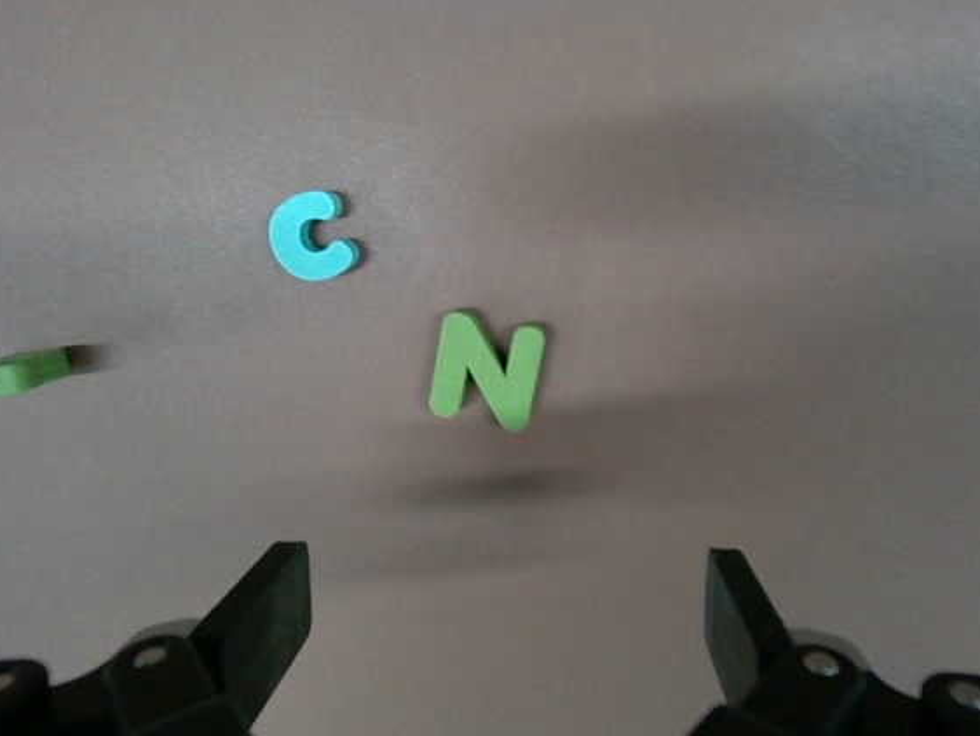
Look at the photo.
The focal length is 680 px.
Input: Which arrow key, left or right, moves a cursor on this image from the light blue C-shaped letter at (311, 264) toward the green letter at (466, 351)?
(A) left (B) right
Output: B
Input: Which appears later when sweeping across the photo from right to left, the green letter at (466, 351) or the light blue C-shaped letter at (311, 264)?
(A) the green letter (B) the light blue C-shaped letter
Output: B
